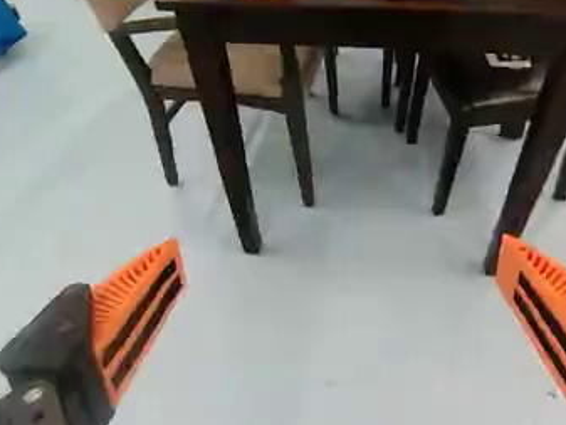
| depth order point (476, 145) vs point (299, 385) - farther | point (476, 145) |
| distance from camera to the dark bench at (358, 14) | 62 cm |
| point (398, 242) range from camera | 116 cm |
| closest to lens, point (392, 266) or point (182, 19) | point (182, 19) |
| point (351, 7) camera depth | 62 cm |
